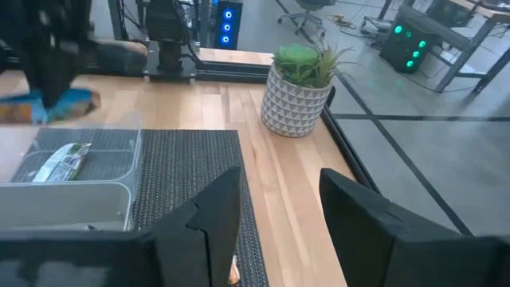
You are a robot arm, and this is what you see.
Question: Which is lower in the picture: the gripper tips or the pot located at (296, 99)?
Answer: The gripper tips.

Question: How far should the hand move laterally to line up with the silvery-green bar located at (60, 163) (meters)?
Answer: 0.301 meters left.

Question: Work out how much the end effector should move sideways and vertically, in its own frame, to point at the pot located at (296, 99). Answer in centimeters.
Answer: 6.7 centimeters right; 4.0 centimeters down.

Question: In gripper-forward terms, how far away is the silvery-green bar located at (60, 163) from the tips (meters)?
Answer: 0.247 meters.

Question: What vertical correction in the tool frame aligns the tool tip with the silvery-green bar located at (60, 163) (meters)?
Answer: 0.107 meters down.

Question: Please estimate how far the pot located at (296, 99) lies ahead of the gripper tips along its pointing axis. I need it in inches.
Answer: 15.2 inches.

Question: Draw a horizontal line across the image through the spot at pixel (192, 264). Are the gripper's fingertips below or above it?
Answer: Above.

